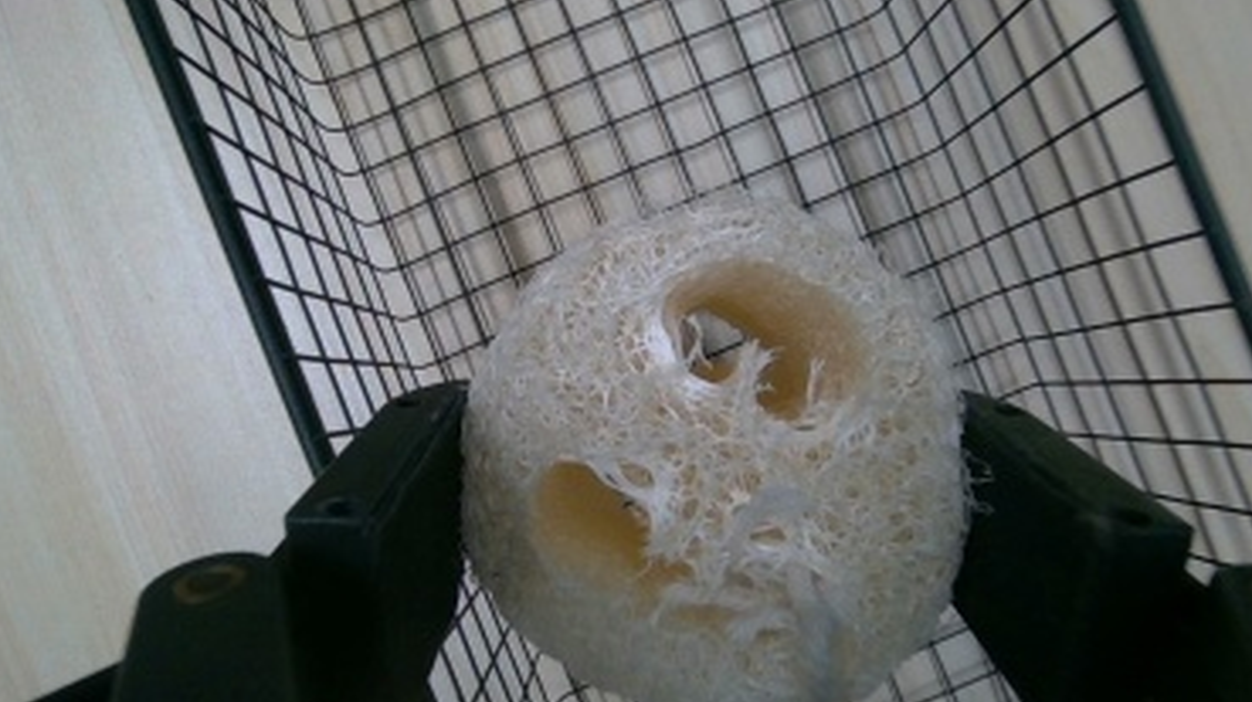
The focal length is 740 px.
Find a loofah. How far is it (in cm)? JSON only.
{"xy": [717, 493], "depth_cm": 6.9}
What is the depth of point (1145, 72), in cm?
11.9
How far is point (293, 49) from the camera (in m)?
0.191
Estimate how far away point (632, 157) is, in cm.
19.1
